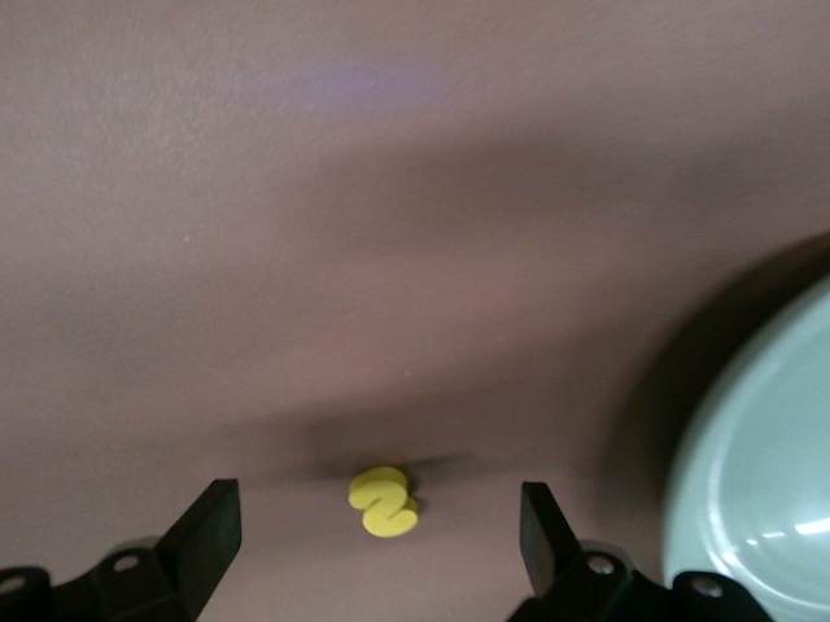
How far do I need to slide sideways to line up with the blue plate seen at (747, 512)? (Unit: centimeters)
Approximately 12.9 centimeters to the right.
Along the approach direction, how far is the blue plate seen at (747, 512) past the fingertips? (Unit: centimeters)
1.1 centimeters forward.
